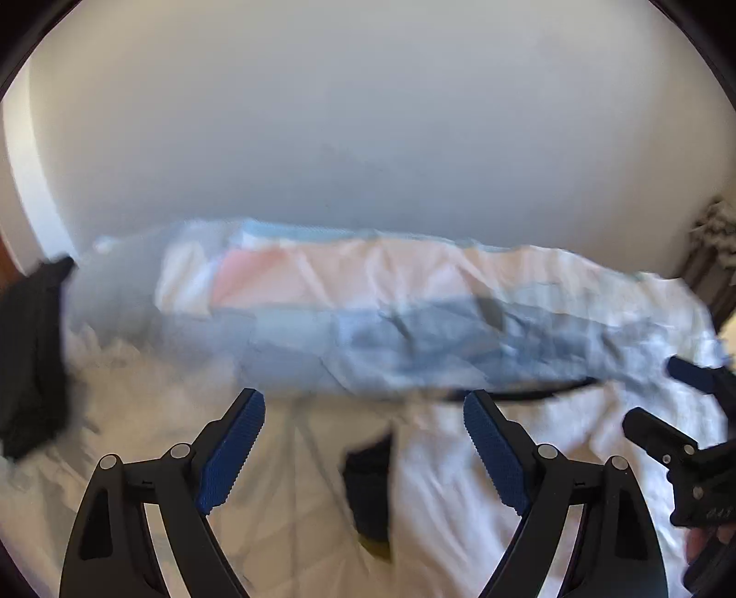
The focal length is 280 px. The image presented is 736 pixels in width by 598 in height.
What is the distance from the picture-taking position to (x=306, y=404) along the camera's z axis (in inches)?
8.49

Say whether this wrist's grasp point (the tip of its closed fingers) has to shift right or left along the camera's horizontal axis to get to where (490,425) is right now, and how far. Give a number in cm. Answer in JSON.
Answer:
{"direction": "right", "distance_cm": 4.2}

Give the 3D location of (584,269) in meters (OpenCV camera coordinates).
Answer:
(0.248, -0.051, 0.250)

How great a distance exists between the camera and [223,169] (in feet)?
1.660

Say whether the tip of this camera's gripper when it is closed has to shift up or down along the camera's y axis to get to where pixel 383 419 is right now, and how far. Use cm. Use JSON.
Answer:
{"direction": "down", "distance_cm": 5.0}

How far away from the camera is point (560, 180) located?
536mm

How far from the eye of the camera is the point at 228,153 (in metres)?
0.481

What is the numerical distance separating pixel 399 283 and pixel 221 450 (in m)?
0.181

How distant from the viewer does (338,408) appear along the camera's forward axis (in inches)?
8.58

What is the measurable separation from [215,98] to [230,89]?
3.7 cm

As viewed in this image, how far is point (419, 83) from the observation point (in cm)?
39.8

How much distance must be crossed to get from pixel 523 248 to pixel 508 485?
25.2cm

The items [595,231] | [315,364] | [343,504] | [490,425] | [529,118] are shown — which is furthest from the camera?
[595,231]

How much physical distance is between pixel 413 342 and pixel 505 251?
13.1 cm

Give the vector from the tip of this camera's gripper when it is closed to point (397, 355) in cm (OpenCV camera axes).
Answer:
(2.6, -0.2, 9.7)

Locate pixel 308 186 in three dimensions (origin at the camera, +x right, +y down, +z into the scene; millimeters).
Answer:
(-126, -281, 566)

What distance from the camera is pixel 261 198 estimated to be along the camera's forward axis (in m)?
0.576

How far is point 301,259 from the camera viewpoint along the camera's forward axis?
221mm

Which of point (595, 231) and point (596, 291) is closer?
point (596, 291)

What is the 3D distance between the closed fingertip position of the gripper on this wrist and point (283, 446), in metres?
0.113

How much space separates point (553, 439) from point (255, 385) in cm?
25.9

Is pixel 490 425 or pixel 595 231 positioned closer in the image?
pixel 490 425

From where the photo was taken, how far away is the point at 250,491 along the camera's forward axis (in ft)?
0.562

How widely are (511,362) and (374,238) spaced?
16.9cm

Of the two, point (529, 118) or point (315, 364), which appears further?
point (529, 118)

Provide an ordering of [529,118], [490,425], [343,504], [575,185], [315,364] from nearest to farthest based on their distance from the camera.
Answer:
[490,425], [343,504], [315,364], [529,118], [575,185]

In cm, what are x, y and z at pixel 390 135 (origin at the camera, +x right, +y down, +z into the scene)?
(4.8, -35.8, 48.6)
